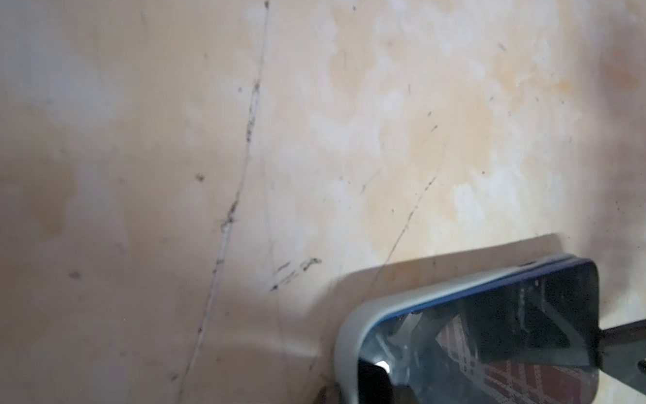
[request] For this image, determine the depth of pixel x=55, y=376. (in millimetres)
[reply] around 70 mm
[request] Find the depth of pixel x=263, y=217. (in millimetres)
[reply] around 89 mm
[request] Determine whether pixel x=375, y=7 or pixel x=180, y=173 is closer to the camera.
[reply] pixel x=180, y=173
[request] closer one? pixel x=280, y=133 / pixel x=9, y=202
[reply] pixel x=9, y=202
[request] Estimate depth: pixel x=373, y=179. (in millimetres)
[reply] around 106 mm
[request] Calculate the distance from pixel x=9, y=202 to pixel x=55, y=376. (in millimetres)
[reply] around 32 mm
